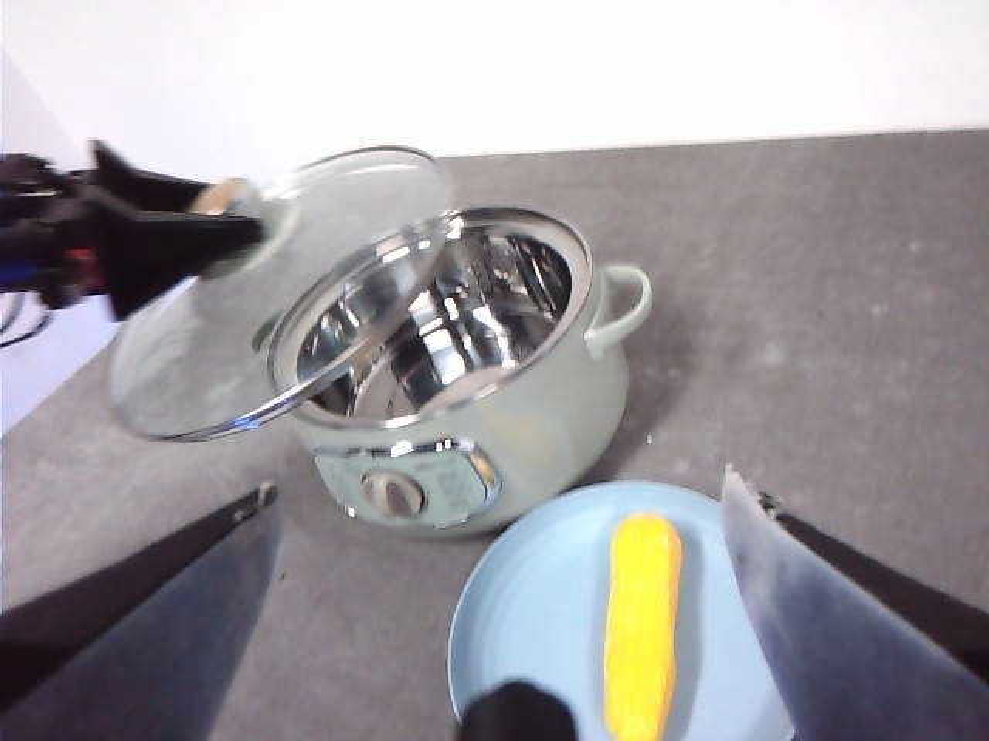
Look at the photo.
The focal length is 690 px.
Which side of the corn at (642, 619) is its near side to the gripper, right or left, as the camera sees it?
=> Left.
If the gripper pulled the corn at (642, 619) sideways toward itself, which way would the corn at (642, 619) slide, right or left, from the camera's view?
=> Left.
